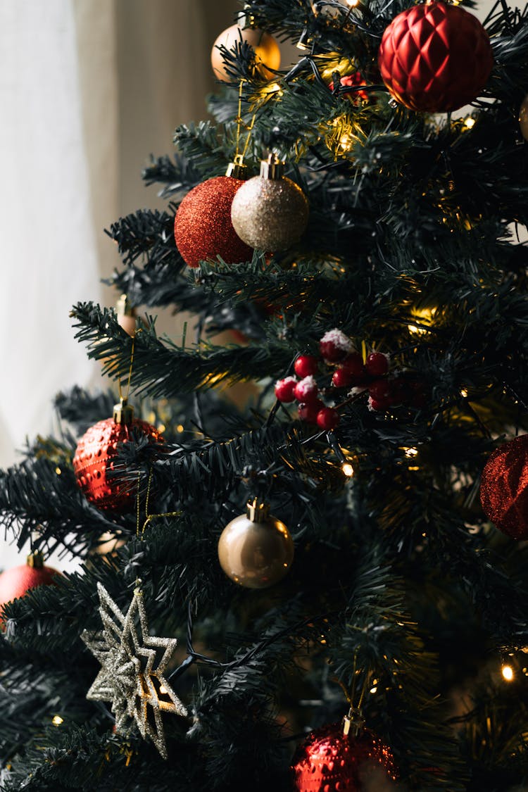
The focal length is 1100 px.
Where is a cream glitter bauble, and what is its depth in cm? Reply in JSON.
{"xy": [269, 212], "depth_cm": 72.0}
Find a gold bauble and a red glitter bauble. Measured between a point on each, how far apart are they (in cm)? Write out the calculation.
Gold bauble: at (255, 549), depth ≈ 71.1 cm
Red glitter bauble: at (210, 223), depth ≈ 76.6 cm
Offset in the image plane ≈ 22.1 cm
Depth offset = 76.6 − 71.1 = 5.5 cm
Distance = √(offset in the image plane² + depth offset²) = √(22.1² + 5.5²) = 22.8 cm
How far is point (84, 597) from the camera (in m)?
0.772
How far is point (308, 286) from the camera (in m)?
0.747
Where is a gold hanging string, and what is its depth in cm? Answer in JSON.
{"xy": [239, 125], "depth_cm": 81.2}
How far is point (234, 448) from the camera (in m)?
0.766
